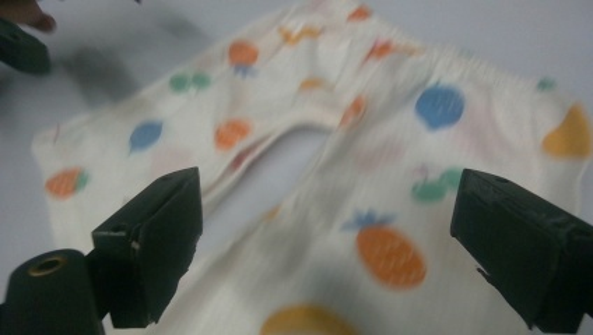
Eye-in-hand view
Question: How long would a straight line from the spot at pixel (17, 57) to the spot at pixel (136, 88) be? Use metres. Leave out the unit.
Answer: 0.095

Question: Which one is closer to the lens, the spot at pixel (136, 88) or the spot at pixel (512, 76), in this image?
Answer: spot at pixel (512, 76)

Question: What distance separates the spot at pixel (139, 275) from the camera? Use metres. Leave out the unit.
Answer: 0.062

